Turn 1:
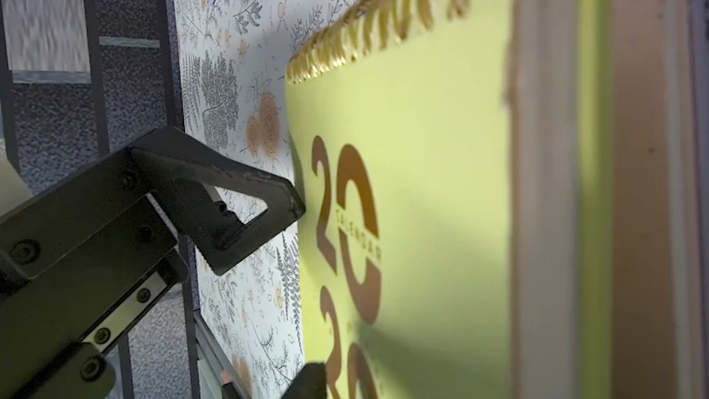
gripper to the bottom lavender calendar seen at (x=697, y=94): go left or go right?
right
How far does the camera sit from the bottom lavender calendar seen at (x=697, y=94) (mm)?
82
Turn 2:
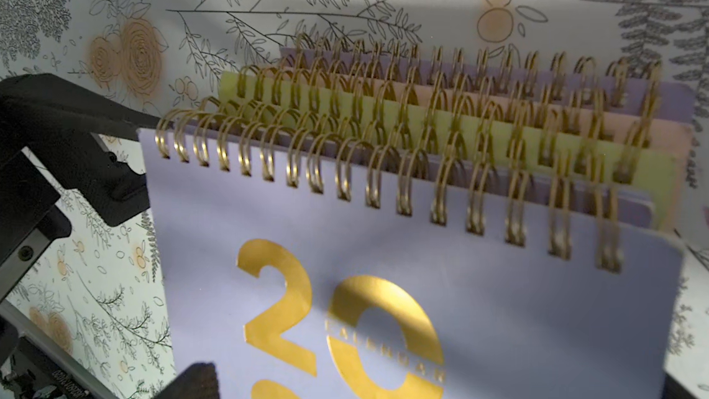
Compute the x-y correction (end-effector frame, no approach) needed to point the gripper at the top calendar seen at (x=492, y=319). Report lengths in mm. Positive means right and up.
(16, 16)
